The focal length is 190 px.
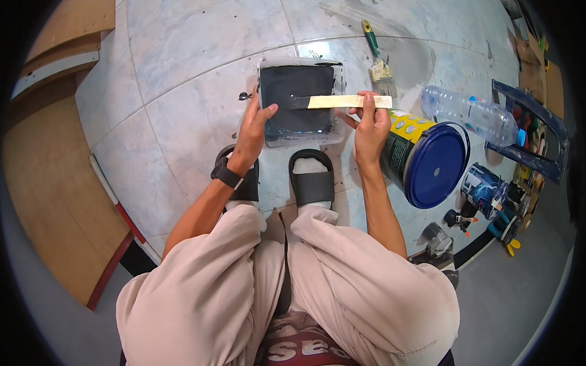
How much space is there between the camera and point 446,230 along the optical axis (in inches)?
27.85

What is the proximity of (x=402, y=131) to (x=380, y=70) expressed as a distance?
0.16 metres

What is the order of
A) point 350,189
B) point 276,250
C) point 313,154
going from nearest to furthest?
point 276,250 < point 313,154 < point 350,189

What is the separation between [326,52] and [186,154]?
0.41 metres

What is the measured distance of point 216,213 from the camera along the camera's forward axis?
1.088 ft

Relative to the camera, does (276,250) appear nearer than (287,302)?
No

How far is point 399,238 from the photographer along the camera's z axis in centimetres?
32.6

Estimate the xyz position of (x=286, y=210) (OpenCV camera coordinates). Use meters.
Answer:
(-0.018, 0.076, 0.532)

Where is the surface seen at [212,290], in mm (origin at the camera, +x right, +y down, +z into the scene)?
(-73, 97, 141)

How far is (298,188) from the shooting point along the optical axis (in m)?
0.45

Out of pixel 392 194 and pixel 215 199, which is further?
pixel 392 194

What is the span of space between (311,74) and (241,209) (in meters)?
0.29

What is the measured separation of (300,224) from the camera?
1.396 feet

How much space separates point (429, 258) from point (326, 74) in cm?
93.3

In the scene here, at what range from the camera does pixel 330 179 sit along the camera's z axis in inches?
18.13

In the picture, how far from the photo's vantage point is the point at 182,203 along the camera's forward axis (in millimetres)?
487

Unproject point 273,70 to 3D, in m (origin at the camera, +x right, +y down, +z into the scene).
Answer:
(-0.038, -0.215, 0.316)

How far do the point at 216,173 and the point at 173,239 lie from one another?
153 millimetres

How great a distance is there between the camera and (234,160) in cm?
32.2

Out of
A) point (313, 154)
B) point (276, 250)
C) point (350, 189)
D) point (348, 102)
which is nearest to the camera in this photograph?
point (348, 102)

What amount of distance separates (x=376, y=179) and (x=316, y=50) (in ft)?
0.99

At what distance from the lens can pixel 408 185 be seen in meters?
0.30

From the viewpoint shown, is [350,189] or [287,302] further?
[350,189]
